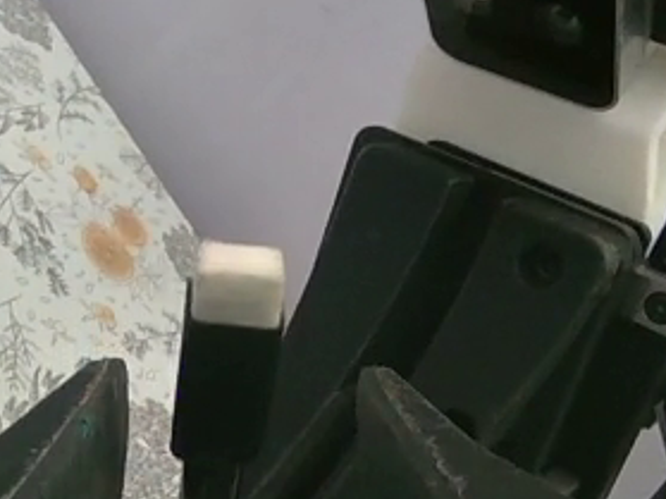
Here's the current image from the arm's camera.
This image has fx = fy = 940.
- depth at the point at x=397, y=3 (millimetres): 630
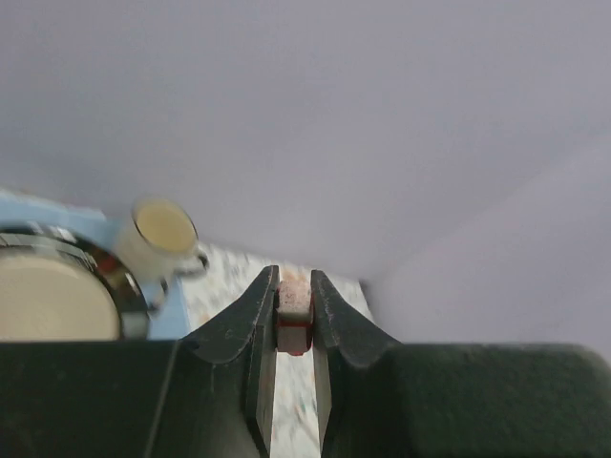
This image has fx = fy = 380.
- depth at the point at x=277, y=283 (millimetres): 128
